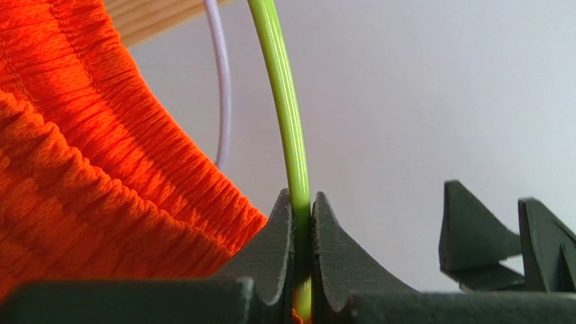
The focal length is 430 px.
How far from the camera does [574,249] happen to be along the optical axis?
27.1 centimetres

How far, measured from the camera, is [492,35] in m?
0.694

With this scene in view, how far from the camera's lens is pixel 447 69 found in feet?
2.356

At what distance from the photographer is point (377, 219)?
2.677 feet

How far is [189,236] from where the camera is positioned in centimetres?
15.0

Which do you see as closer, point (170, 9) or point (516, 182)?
point (170, 9)

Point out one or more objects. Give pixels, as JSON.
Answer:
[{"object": "lime-green hanger", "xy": [276, 71]}]

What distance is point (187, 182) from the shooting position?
162 mm

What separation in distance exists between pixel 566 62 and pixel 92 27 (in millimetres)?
779

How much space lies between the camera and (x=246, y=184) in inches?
32.10

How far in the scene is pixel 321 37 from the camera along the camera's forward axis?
0.718 meters

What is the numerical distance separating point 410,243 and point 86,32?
0.768 m

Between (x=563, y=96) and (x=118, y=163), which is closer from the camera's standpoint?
(x=118, y=163)

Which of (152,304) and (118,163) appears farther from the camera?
(118,163)

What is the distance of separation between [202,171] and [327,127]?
61.7 cm

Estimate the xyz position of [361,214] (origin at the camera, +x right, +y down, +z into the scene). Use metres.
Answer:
(0.141, 0.100, 0.815)

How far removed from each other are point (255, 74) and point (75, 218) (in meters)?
0.630

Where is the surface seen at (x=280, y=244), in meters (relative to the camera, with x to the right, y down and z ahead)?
(-0.001, 0.018, 0.095)
